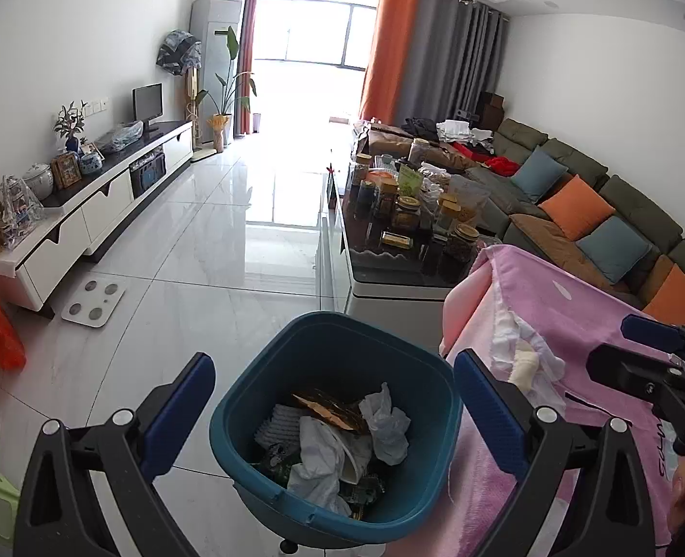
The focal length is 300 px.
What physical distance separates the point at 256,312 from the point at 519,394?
1.173 m

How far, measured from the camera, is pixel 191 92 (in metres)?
2.152

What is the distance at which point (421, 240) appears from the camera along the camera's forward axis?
1.015m

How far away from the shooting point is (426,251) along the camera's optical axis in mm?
965

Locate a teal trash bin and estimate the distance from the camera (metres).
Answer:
(253, 413), 0.257 metres

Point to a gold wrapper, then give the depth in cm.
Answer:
(330, 405), 32.2 cm

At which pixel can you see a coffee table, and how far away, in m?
(398, 277), 0.825 m

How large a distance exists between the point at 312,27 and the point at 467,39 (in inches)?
95.99

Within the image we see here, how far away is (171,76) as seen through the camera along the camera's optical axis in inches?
79.26

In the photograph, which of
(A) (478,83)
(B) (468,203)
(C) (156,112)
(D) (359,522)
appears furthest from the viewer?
(A) (478,83)

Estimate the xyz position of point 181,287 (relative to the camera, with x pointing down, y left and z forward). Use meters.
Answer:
(0.045, 0.720, 1.191)

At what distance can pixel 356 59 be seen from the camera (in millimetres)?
3880

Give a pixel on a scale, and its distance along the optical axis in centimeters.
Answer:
(94, 297), 100.0 centimeters

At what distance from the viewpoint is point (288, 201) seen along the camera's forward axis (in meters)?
2.026

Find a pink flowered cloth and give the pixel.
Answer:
(572, 325)

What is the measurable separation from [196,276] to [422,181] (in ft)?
3.500

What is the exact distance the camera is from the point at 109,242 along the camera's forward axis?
127.2 cm

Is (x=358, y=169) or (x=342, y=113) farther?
(x=342, y=113)

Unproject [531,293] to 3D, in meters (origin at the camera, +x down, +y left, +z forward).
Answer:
(0.019, -0.223, 0.299)

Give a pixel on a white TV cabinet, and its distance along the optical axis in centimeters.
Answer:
(88, 219), 105.5 centimeters

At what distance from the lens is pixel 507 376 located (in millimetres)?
204

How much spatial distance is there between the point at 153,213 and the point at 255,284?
1.010 meters
